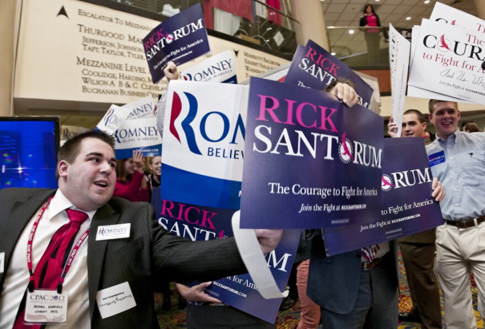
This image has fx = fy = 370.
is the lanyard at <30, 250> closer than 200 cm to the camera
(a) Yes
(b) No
a
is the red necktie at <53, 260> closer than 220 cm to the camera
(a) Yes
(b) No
a
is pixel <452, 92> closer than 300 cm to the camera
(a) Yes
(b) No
a
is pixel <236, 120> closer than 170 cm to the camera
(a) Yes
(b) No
a
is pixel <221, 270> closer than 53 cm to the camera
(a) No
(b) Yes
a
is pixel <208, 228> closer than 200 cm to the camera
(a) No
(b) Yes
b
